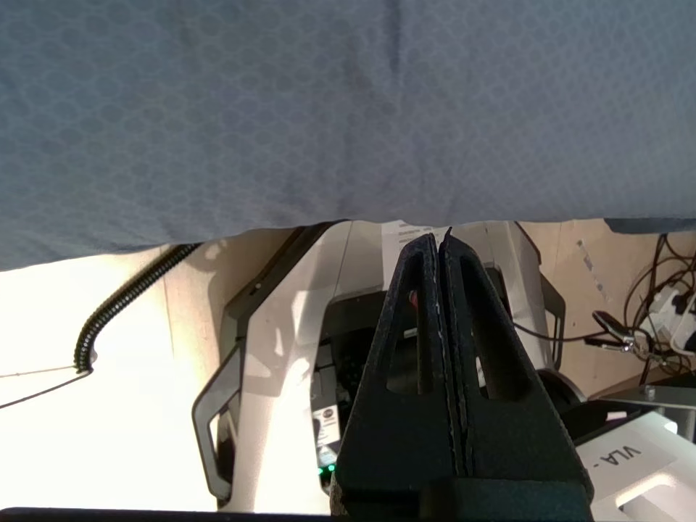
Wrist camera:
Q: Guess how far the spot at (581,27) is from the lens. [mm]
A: 209 mm.
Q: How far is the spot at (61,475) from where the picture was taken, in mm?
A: 780 mm.
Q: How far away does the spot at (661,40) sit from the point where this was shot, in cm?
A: 22.9 cm.
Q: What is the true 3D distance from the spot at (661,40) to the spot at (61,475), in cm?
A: 93.7 cm.
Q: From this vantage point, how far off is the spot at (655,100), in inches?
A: 9.7 in.
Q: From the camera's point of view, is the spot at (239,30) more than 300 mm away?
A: No.
